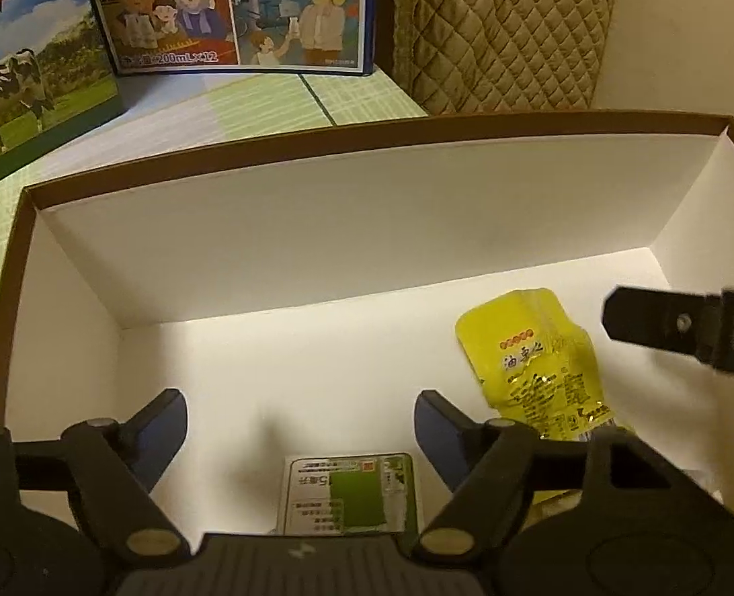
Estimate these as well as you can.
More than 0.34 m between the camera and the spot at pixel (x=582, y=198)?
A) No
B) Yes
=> A)
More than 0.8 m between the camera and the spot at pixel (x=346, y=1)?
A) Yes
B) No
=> B)
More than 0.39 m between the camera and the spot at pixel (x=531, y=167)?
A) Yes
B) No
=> B)
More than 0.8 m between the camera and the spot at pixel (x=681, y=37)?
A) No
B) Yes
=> A)
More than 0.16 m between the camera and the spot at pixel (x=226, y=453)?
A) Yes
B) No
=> A)
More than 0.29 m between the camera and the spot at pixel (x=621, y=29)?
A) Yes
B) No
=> A)
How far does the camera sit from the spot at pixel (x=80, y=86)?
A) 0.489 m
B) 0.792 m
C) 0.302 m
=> C)
